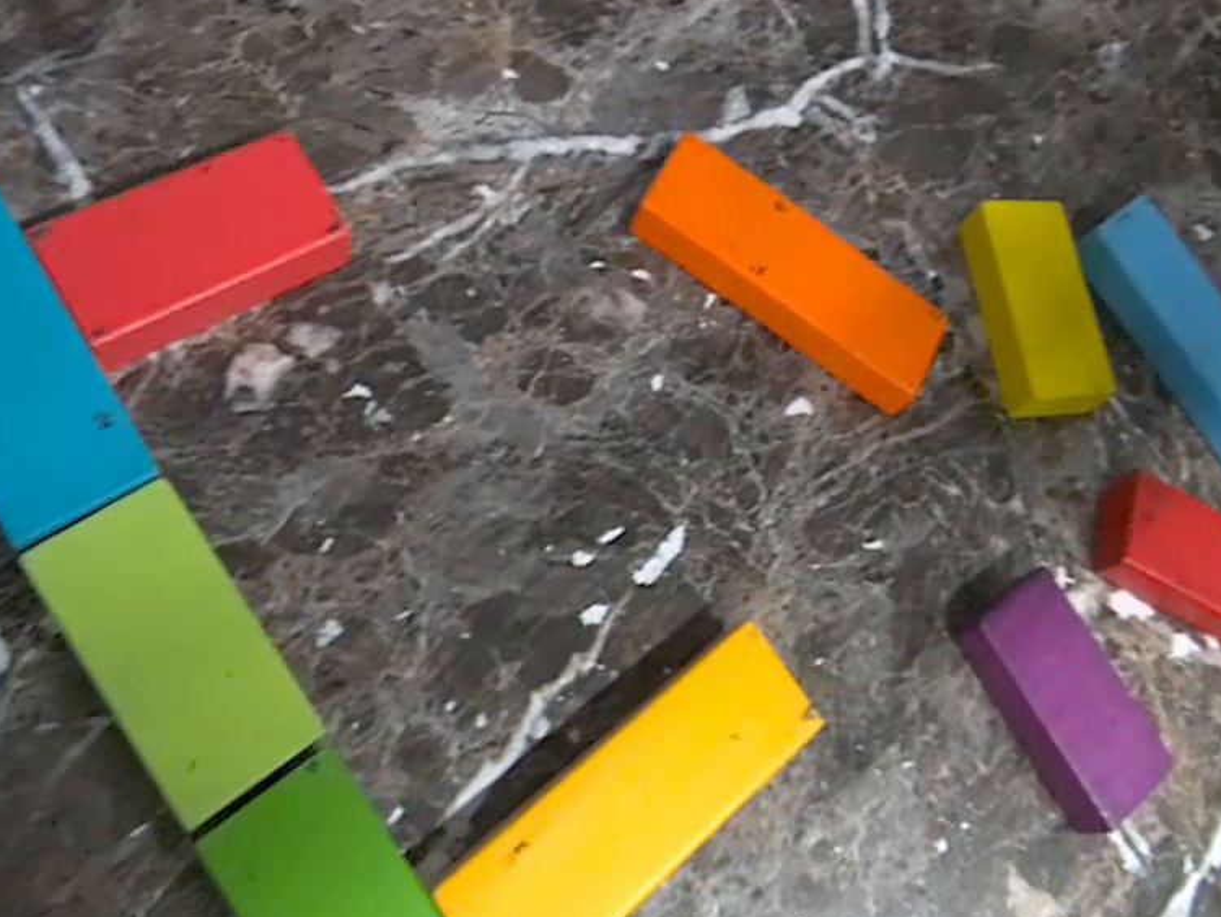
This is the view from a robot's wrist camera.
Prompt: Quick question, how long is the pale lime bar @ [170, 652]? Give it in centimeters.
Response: Roughly 6.0 centimeters.

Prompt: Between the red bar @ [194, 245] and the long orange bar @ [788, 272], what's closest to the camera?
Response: The red bar.

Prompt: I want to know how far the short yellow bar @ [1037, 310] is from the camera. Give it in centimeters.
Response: Looks like 32.2 centimeters.

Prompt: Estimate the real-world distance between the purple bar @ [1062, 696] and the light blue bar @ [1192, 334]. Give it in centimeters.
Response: Straight line: 12.6 centimeters.

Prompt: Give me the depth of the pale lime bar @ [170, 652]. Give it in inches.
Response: It's 8.5 inches away.

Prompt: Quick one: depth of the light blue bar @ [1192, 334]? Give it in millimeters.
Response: The light blue bar @ [1192, 334] sits about 342 millimeters away.

